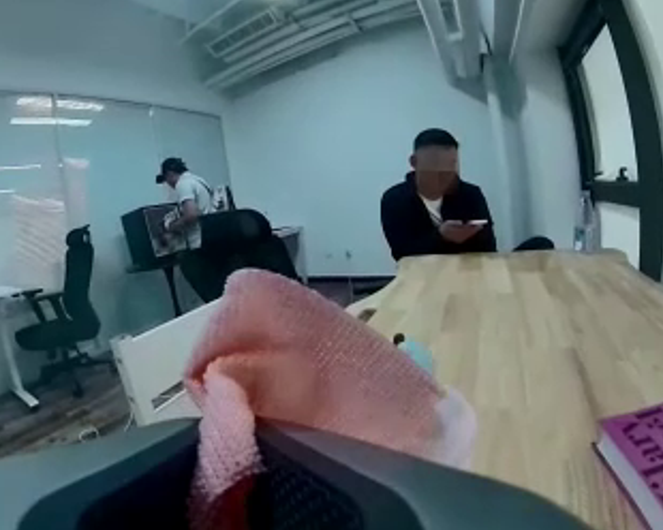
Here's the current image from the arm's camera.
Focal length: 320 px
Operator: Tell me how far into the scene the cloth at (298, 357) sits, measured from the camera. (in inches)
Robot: About 4.5 inches from the camera.
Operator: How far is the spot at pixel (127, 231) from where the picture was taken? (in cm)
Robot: Somewhere near 236.4 centimeters.
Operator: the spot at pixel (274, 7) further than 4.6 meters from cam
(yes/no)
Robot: no
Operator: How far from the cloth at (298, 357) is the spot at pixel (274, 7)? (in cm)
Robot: The distance is about 358.2 centimeters.
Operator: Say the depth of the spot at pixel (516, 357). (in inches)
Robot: About 18.9 inches.
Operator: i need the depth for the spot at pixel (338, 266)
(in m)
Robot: That's 3.760 meters.
